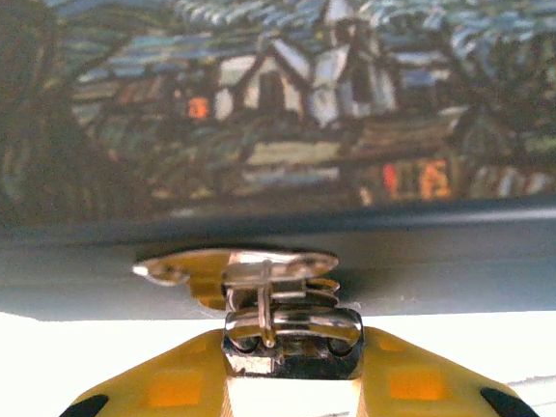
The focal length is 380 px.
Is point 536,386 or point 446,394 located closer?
point 446,394

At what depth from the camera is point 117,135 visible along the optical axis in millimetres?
61

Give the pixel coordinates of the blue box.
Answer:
(292,124)

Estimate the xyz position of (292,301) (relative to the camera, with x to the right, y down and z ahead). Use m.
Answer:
(0.003, 0.018, 0.073)

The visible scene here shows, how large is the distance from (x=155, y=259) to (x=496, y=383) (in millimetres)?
62

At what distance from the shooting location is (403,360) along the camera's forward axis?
7.2 centimetres

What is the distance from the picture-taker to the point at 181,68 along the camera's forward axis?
62mm

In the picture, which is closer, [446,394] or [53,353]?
[446,394]

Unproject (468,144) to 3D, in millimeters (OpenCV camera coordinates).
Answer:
(28, -9, 55)

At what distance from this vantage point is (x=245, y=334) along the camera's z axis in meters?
0.07

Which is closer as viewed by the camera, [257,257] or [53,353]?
[257,257]

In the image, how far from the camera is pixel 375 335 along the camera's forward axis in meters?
0.08

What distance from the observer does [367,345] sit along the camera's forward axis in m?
0.08

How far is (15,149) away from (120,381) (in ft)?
0.14

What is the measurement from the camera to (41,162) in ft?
0.20

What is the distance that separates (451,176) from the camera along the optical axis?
54mm

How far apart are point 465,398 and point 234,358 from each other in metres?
0.04

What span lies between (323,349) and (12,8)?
0.09 m
